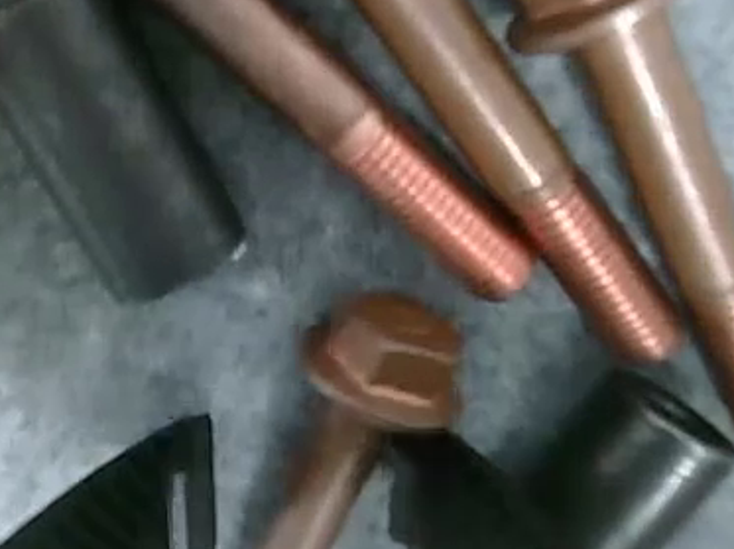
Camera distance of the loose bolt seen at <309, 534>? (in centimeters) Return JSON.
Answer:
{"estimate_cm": 12.0}
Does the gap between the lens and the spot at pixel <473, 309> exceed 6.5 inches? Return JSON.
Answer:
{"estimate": false}
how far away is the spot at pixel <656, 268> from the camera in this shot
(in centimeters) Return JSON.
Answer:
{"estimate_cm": 11.7}
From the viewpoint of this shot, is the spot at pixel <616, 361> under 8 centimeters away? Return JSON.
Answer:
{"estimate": false}
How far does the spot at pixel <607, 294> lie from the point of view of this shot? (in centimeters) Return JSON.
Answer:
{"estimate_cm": 11.1}
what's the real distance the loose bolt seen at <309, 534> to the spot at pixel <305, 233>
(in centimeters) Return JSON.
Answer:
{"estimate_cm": 4.1}
